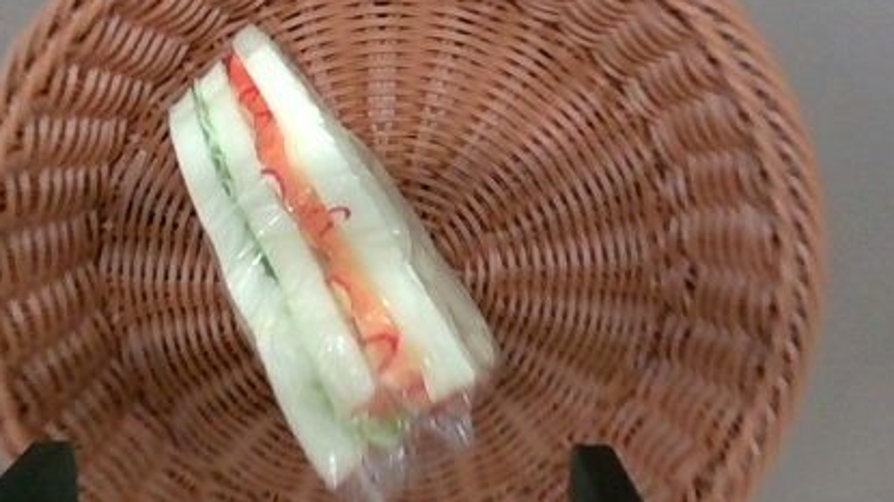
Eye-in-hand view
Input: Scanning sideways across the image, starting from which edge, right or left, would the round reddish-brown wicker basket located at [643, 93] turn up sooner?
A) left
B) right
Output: B)
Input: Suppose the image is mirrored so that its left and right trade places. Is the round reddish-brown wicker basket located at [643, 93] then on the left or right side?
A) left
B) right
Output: A)
